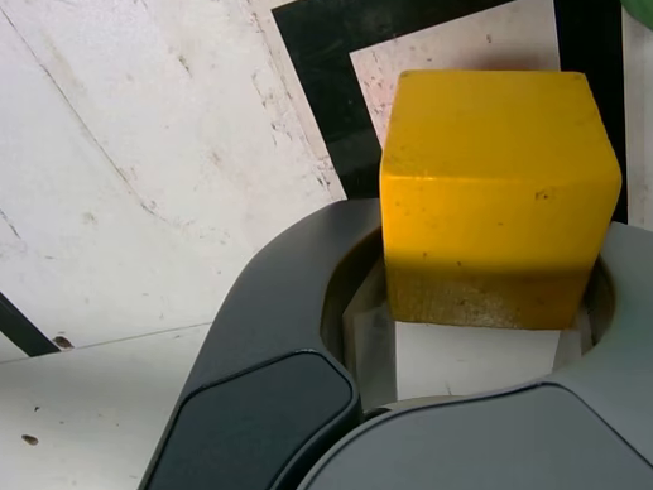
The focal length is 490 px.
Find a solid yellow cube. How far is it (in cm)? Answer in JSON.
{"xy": [470, 234], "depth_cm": 8.8}
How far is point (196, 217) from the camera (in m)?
0.19
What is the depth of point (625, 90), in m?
0.15
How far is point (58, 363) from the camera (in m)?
0.25
